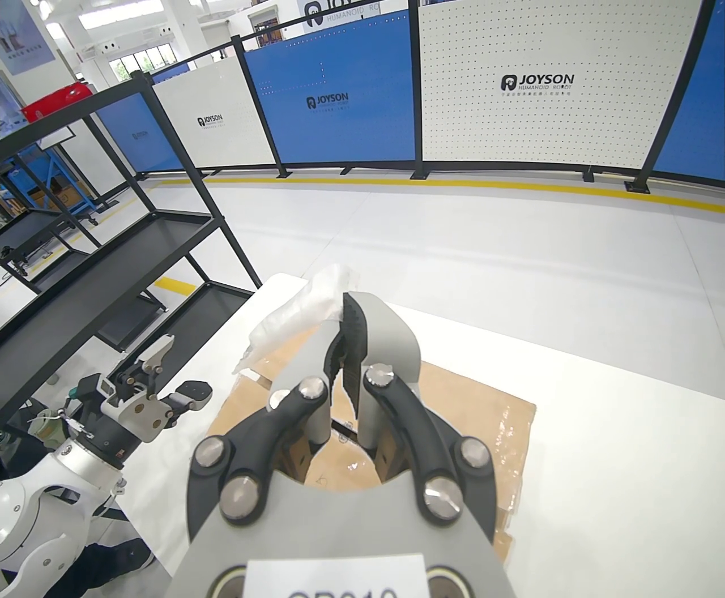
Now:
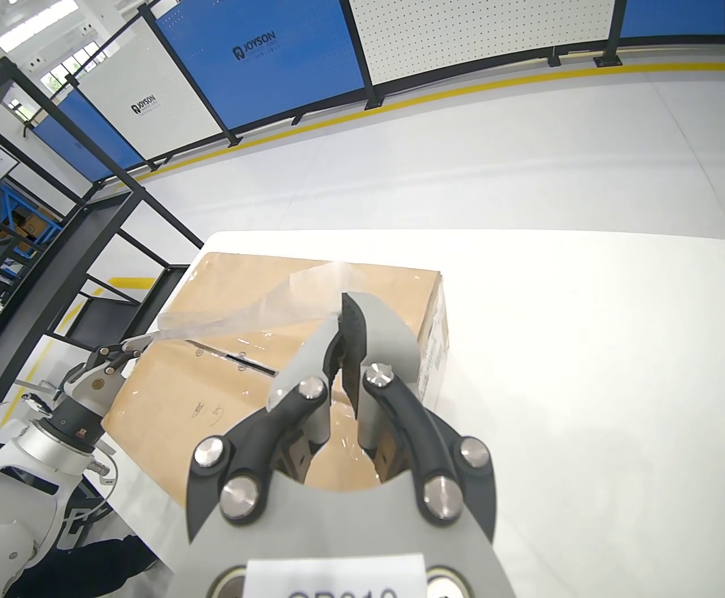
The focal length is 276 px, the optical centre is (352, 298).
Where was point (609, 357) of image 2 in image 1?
[638, 495]
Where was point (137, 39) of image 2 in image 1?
[222, 64]
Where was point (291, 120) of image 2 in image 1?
[340, 170]
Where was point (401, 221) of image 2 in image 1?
[429, 291]
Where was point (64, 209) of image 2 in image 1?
[102, 189]
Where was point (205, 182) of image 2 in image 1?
[247, 203]
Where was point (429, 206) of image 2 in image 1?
[458, 283]
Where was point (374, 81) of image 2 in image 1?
[424, 158]
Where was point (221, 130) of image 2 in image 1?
[274, 161]
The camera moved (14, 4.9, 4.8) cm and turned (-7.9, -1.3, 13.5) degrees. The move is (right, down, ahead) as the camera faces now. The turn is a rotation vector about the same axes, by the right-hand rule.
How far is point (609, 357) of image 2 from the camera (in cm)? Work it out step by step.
Match in image 1: (638, 495)
Lens distortion: too large to triangulate
Depth by eye: about 28.8 cm
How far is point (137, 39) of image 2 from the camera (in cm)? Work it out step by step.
Match in image 1: (222, 64)
Lens distortion: too large to triangulate
Depth by eye: about 186.4 cm
